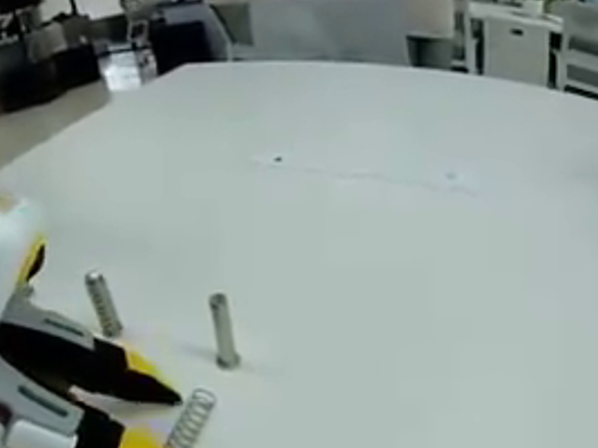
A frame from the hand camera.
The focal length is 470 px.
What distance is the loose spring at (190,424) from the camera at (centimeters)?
approx. 27.0 cm

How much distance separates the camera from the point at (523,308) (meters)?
approx. 0.360 m

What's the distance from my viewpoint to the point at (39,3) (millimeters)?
approx. 4364 mm

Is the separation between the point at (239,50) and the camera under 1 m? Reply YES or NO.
NO

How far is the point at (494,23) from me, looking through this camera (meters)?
approx. 2.512 m

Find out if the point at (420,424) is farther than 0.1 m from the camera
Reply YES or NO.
YES

